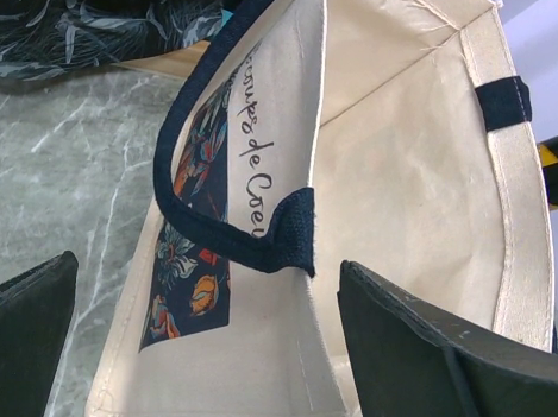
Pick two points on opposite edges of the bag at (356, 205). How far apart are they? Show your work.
Physical size ≈ 25.1 cm
Edges: (155, 152), (551, 258)
Size in pixels = √((551 - 155)² + (258 - 152)²) = 410 px
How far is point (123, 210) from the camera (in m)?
0.42
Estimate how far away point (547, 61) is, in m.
0.81
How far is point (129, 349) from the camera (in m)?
0.37
